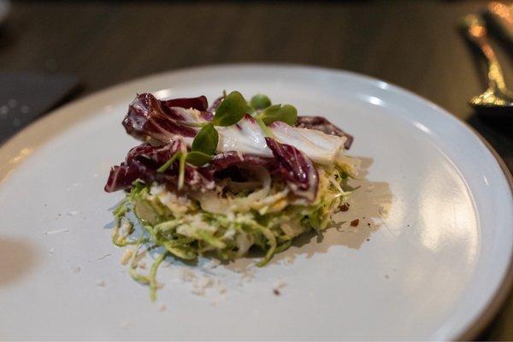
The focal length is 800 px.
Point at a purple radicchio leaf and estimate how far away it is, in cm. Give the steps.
Position in the image: (149, 166)
Opposite edges: (112, 168), (211, 177)
Apparent size = sqrt((211 - 112)**2 + (177 - 168)**2) = 99 px
Physical size ~ 4.5 cm
Depth = focal length * physical size / apparent size = 800 * 4.5 / 99 = 36.4 cm
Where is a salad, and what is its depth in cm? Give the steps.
Position in the image: (225, 179)
Opposite edges: (107, 191), (358, 162)
Apparent size = sqrt((358 - 107)**2 + (191 - 162)**2) = 253 px
Physical size ~ 11.4 cm
Depth = focal length * physical size / apparent size = 800 * 11.4 / 253 = 36.0 cm
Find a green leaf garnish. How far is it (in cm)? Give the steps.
Position in the image: (231, 109)
Opposite edges: (214, 125), (244, 99)
Apparent size = sqrt((244 - 214)**2 + (125 - 99)**2) = 40 px
Physical size ~ 1.9 cm
Depth = focal length * physical size / apparent size = 800 * 1.9 / 40 = 38.0 cm
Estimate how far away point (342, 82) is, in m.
0.472
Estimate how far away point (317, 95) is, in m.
0.472
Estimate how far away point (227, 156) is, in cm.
36.1
